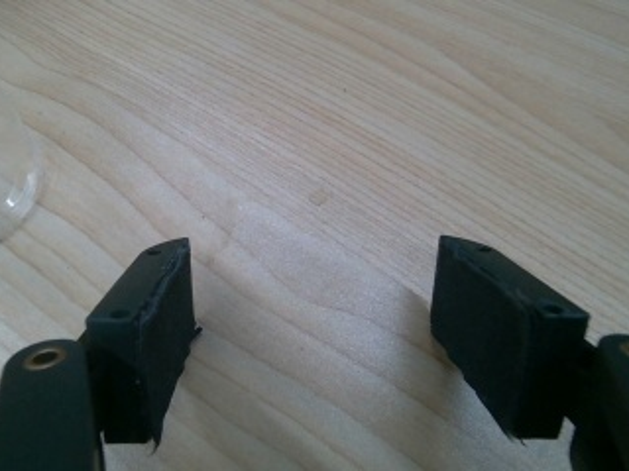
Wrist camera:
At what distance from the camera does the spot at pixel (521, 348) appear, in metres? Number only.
0.068
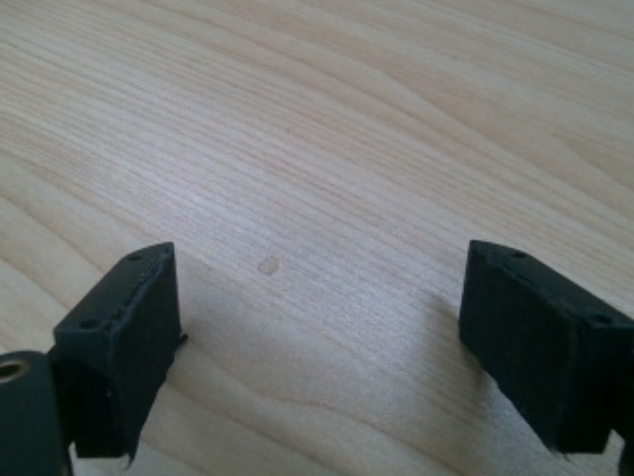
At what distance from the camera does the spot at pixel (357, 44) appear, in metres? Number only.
0.162
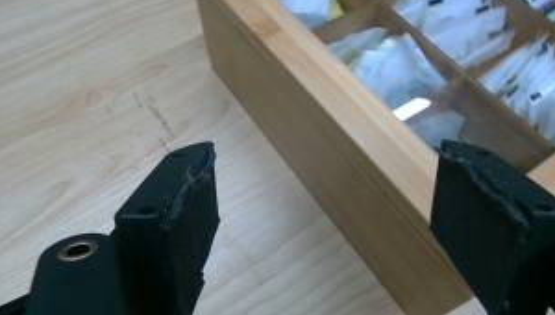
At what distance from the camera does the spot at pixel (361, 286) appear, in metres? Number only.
0.215
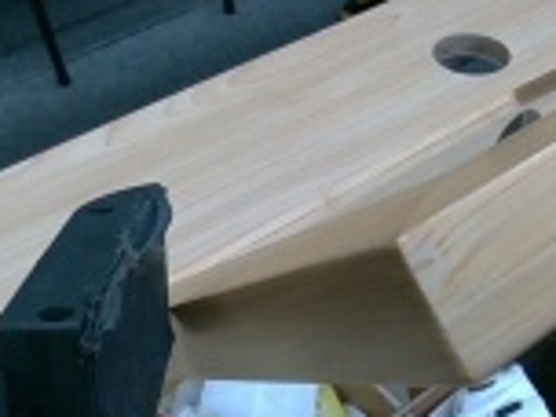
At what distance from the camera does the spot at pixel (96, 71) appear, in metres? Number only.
1.732
